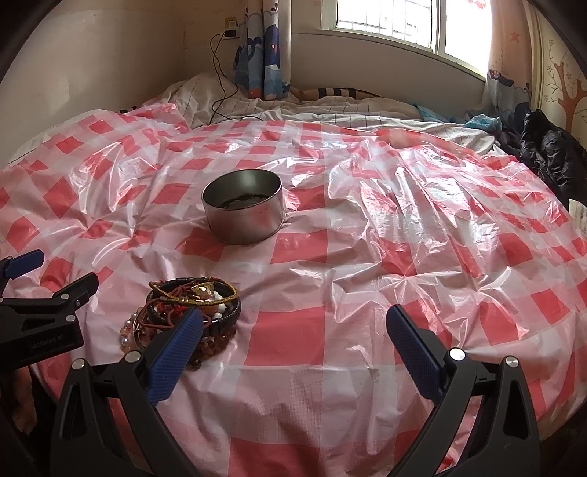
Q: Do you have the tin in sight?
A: yes
